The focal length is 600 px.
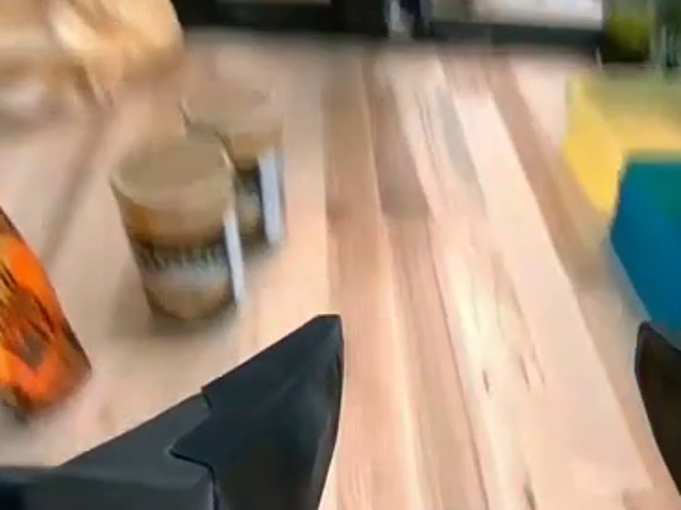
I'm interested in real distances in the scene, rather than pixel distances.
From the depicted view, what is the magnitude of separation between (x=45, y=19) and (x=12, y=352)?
1.345 ft

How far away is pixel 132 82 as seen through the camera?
56.4 cm

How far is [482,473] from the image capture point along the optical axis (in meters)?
0.325

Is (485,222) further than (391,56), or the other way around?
(391,56)

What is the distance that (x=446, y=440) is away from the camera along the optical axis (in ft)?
1.107

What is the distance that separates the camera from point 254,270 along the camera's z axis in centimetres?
41.8

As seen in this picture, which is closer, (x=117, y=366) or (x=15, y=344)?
(x=15, y=344)

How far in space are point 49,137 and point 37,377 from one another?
24.4 centimetres

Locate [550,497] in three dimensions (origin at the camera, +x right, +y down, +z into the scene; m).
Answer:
(0.114, 0.133, 0.316)

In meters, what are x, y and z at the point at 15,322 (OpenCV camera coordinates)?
(-0.153, 0.032, 0.315)

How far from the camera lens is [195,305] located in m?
0.372

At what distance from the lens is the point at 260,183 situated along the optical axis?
399 mm

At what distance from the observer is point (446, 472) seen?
325 millimetres

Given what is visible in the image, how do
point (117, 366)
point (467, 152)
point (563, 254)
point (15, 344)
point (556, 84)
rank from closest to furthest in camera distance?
point (15, 344) → point (117, 366) → point (563, 254) → point (467, 152) → point (556, 84)

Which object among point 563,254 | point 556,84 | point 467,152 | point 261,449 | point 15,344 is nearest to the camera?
point 261,449

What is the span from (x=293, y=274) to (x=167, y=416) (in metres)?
0.345

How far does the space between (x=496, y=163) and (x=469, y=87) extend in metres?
0.124

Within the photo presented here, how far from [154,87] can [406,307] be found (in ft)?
1.046

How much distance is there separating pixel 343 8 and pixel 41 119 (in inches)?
12.96

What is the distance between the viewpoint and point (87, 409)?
0.347m

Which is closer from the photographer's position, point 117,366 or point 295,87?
point 117,366

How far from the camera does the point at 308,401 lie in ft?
0.280

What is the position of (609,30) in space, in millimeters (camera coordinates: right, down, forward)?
(307, -258, 641)
